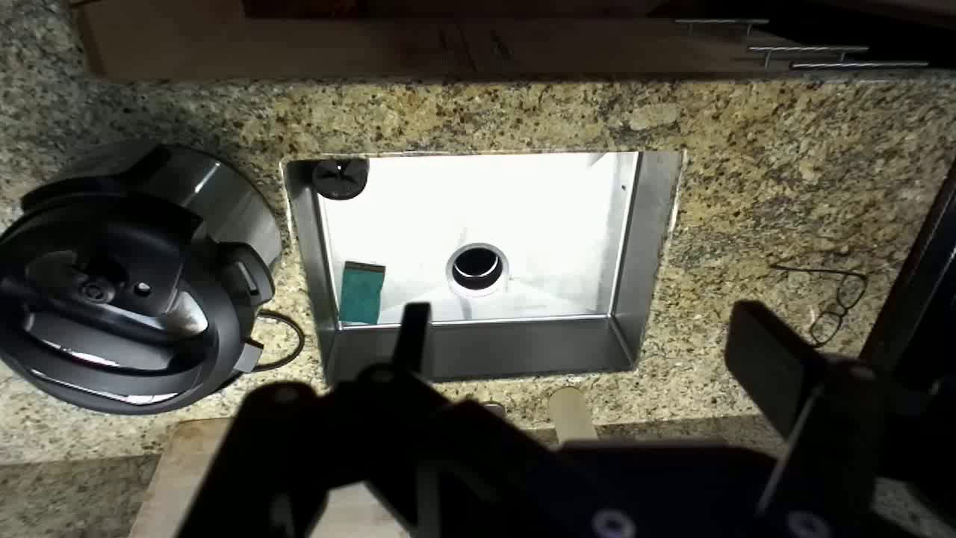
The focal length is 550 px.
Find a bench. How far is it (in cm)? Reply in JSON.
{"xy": [784, 187], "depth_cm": 75.5}
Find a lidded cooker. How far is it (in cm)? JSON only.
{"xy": [112, 298], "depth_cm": 44.0}
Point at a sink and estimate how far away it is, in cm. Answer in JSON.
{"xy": [538, 347], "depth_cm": 97.9}
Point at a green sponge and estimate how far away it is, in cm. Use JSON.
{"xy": [363, 293], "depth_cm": 91.9}
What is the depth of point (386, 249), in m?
0.91
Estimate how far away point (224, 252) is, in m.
0.50
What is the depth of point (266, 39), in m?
0.86
